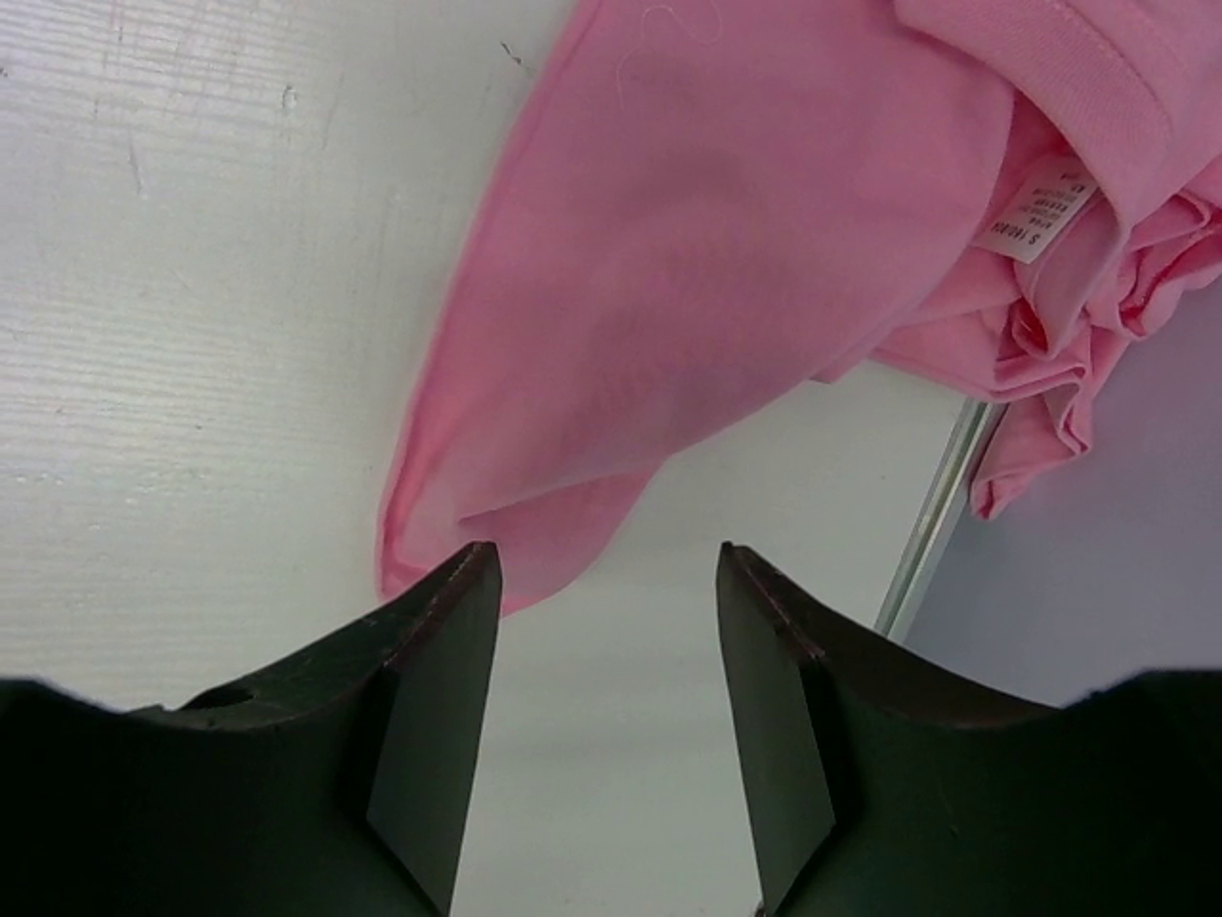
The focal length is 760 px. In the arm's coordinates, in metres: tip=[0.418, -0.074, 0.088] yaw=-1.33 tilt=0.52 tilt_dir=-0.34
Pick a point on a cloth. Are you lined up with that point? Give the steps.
Cloth: pixel (739, 195)
Spot straight below the gripper: (551, 465)
Error right in the image ≈ 0.054 m
Error up in the image ≈ 0.061 m
Image right, in the arm's axes = (cos(yaw), sin(yaw)) = (cos(-1.33), sin(-1.33)) = (0.238, -0.971)
Image up, in the arm's axes = (-sin(yaw), cos(yaw)) = (0.971, 0.238)
Move = error right × image right + error up × image up = 0.054 × (0.238, -0.971) + 0.061 × (0.971, 0.238) = (0.072, -0.038) m
New position = tip + move = (0.418, -0.074) + (0.072, -0.038) = (0.490, -0.112) m
Distance to move = √(0.072² + (-0.038)²) = 0.081 m
Lined up (within 0.02 m)? 0.081 ≥ 0.02, so no
